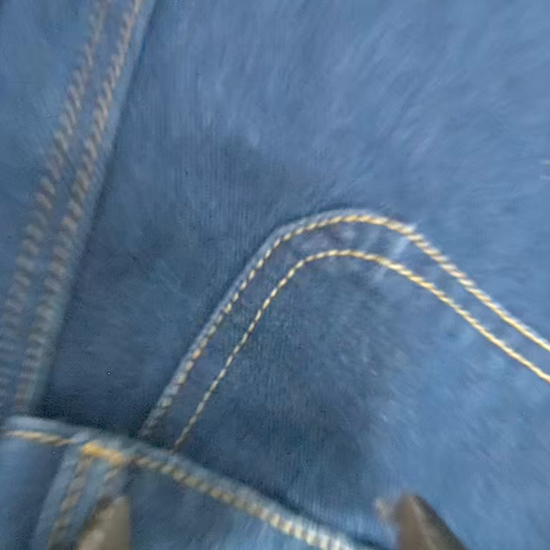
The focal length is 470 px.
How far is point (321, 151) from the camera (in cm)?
11.3
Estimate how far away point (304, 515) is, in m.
0.133
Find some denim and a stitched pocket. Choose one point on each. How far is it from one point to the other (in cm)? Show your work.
Denim: at (341, 151), depth ~ 11.4 cm
Stitched pocket: at (327, 319), depth ~ 12.5 cm
Difference in the image plane ~ 3.9 cm
Depth difference = 12.5 - 11.4 = 1.1 cm
Distance = sqrt(difference in the image plane**2 + depth difference**2) = sqrt(3.9**2 + 1.1**2) = 4.1 cm
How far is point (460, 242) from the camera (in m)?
0.120
